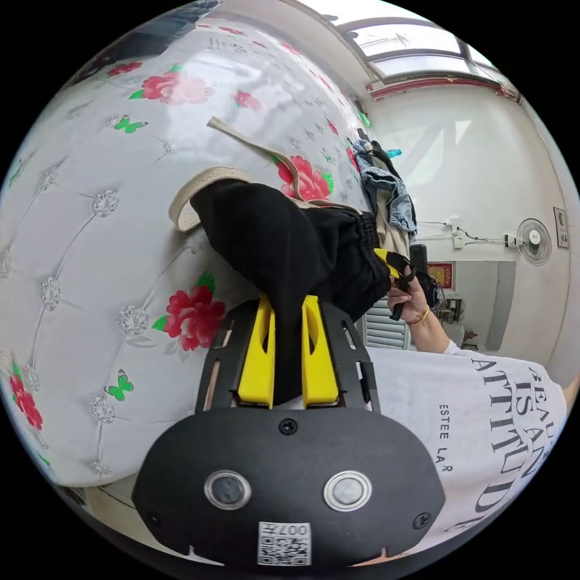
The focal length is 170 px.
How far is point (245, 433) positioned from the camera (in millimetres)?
43
